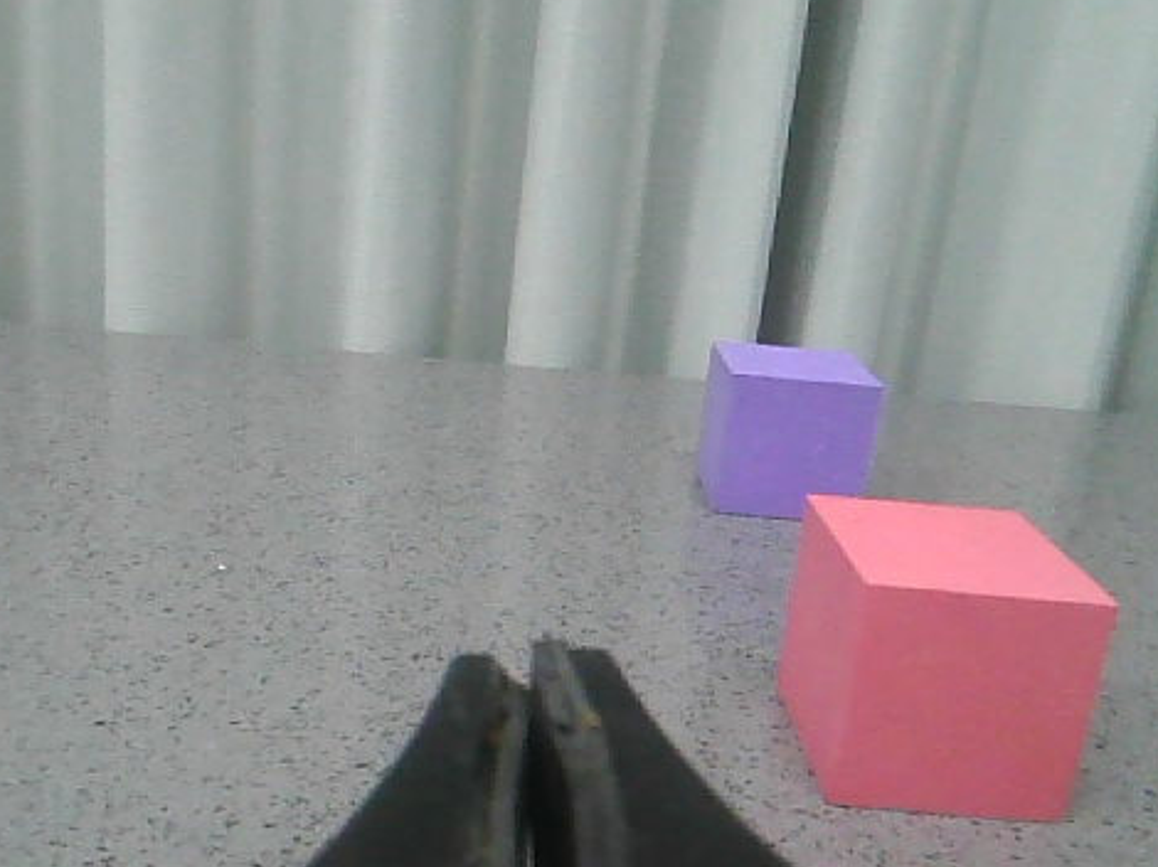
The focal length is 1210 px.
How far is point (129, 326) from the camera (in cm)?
70.2
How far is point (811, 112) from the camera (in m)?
0.690
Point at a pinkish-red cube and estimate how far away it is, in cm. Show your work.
Pixel: (947, 634)
Endpoints: (781, 645), (1103, 672)
Size in pixels = √((1103 − 781)² + (672 − 645)²) = 323 px
Actual size ≈ 8.4 cm
Depth = focal length × actual size ÷ size in pixels = 1210 × 8.4 ÷ 323 = 31.5 cm
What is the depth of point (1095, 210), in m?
0.693
